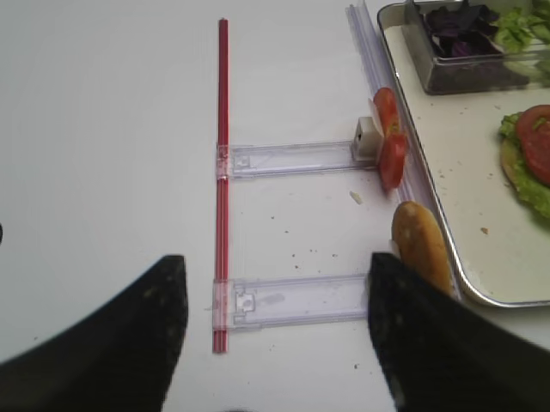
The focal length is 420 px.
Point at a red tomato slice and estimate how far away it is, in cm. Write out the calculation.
Location: (394, 149)
Edge pixels: (387, 191), (396, 133)
Size in the image = sqrt((396 - 387)^2 + (191 - 133)^2) = 59 px
True size ≈ 5.0 cm
Depth = focal length * true size / size in the image = 420 * 5.0 / 59 = 35.6 cm
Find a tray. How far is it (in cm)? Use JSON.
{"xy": [501, 262], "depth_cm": 34.4}
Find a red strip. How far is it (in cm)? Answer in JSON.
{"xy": [222, 197], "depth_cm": 38.7}
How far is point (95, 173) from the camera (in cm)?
40.6
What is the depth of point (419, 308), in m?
0.09
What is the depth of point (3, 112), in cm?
45.5
